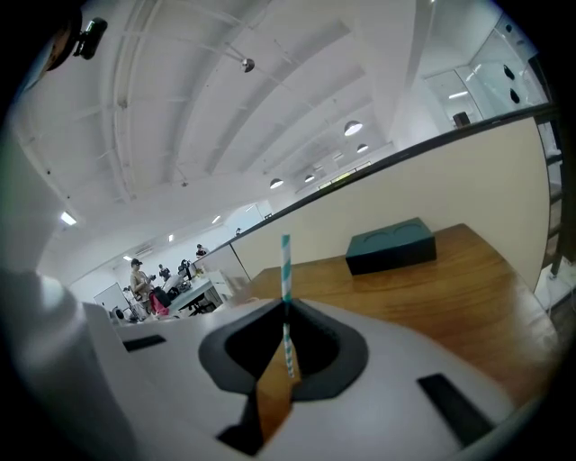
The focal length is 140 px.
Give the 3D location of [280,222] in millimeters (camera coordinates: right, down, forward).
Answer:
(-47, -40, 668)

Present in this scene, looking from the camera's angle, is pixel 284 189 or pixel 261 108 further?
pixel 284 189

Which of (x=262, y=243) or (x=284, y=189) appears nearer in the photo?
(x=262, y=243)

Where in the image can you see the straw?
[284, 266]

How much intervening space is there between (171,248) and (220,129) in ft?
13.679

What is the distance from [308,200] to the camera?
54.7cm

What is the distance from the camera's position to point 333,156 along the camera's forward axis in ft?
17.248

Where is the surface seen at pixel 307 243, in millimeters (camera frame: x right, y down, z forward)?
(81, 59, 622)

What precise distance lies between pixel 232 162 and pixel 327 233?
4722mm

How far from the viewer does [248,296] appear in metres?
0.575

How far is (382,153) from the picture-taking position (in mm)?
4152

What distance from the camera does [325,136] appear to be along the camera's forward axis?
4260 millimetres

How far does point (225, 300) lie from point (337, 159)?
6076 mm

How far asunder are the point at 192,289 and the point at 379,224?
69.08 inches

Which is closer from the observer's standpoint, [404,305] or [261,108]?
[404,305]

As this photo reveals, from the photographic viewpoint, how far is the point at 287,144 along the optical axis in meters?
4.240

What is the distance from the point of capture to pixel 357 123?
2.670m

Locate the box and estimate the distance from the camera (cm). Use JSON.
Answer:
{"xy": [392, 245], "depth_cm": 30.1}

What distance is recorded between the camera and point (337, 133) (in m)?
4.260
